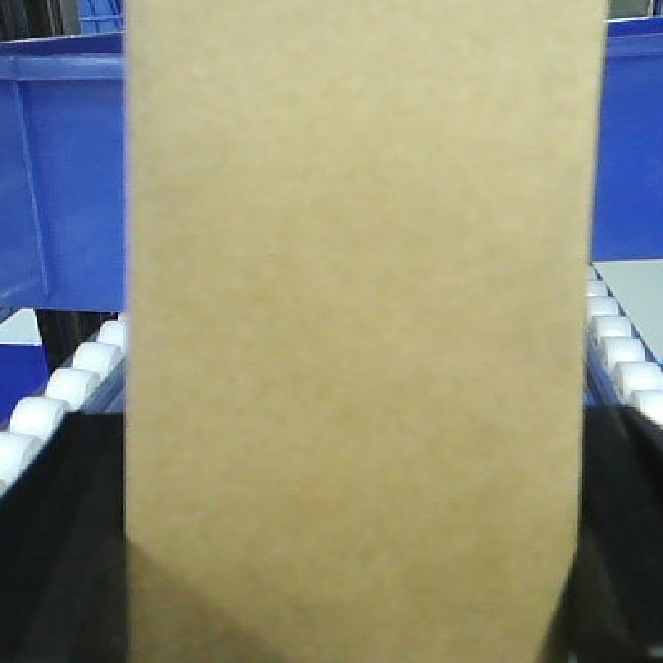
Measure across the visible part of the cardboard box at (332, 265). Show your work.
True size ≈ 4.6 cm
Edge pixels: (128, 265), (587, 265)
Apparent size = 587 − 128 = 459 px
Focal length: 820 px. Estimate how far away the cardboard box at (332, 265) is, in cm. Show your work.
Depth = focal length × true size ÷ apparent size = 820 × 4.6 ÷ 459 = 8.2 cm
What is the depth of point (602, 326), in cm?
52.4
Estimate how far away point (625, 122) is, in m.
0.609
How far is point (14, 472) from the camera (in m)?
0.400
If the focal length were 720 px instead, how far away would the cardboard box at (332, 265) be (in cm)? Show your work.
Depth = focal length × true size ÷ apparent size = 720 × 4.6 ÷ 459 = 7.2 cm
